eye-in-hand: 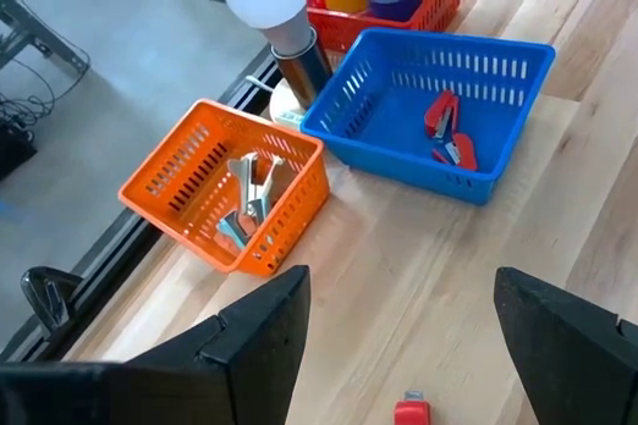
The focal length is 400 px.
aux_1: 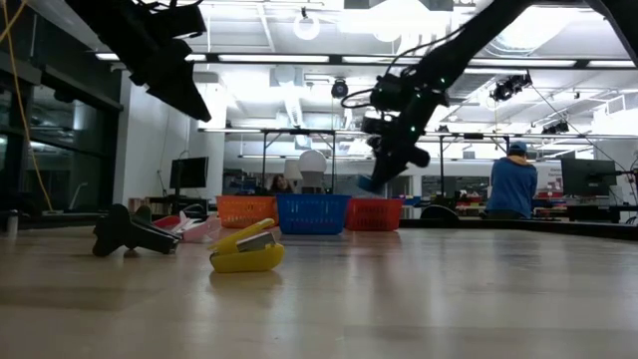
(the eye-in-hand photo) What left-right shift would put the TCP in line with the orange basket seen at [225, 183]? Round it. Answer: Left by 0.14 m.
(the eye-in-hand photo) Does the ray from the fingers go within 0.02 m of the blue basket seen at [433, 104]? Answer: No.
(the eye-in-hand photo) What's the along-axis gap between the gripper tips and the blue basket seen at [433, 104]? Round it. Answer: About 0.24 m.
